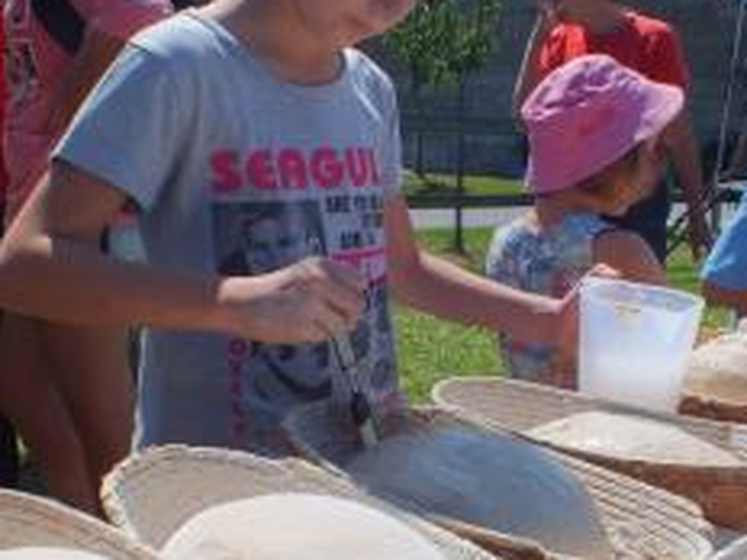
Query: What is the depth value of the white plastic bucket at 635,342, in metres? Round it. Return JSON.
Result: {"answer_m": 1.62}
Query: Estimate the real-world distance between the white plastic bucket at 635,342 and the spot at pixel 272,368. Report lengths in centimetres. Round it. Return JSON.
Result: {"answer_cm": 36}
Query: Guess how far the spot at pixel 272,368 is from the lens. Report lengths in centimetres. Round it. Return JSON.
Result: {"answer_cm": 151}
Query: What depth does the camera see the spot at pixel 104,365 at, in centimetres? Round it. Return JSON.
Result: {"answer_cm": 202}
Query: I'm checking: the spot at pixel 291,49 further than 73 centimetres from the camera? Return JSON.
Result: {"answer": true}
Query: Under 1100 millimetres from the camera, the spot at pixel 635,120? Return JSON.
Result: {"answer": false}
